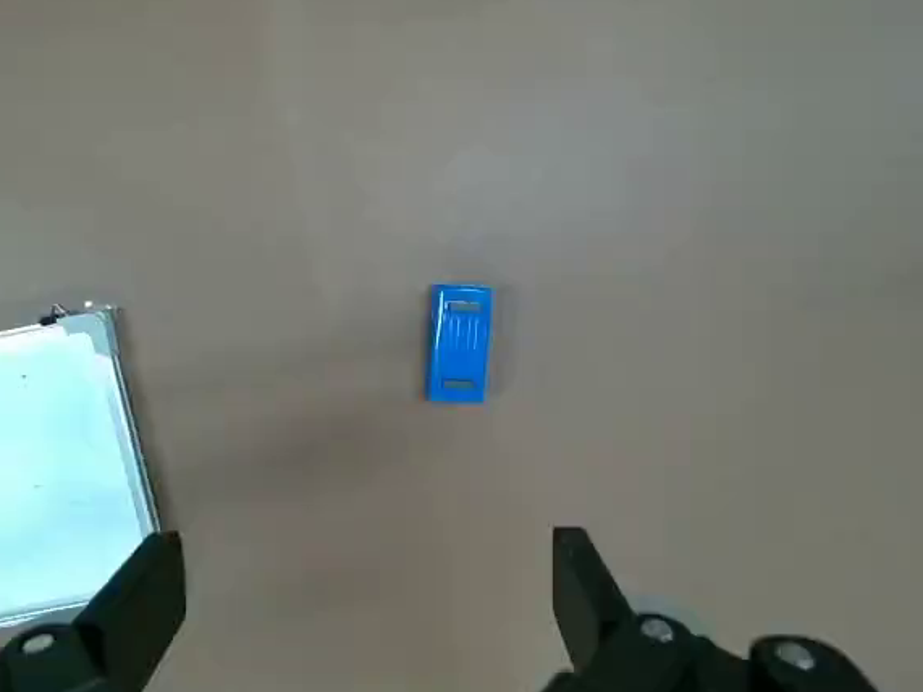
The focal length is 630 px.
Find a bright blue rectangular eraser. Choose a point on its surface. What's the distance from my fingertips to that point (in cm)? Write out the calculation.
Where the fingertips would meet: pixel (373, 532), depth: about 15.6 cm
Bright blue rectangular eraser: pixel (461, 309), depth: about 56.3 cm
Ahead = object depth - fingertip depth = 56.3 - 15.6 = 40.7 cm
Right of the fingertips: about 5.7 cm
Down from the fingertips: about -5.8 cm
Distance = sqrt(ahead^2 + right^2 + down^2) = sqrt(40.7^2 + 5.7^2 + (-5.8)^2) = 41.5 cm
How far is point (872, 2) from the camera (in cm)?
56.6
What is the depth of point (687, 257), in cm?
59.3
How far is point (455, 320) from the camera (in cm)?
56.4
